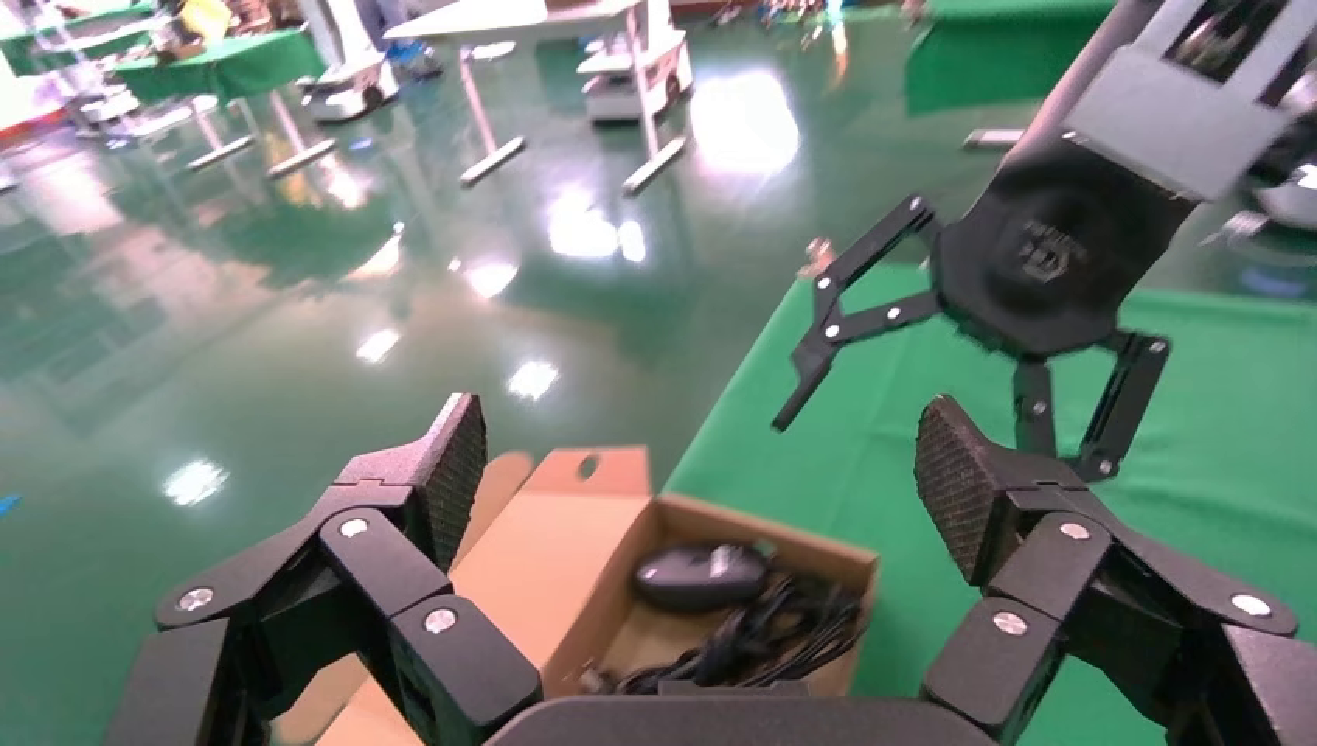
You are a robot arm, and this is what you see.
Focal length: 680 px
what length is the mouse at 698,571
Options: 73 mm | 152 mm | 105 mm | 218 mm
105 mm
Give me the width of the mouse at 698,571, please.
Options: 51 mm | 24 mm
51 mm
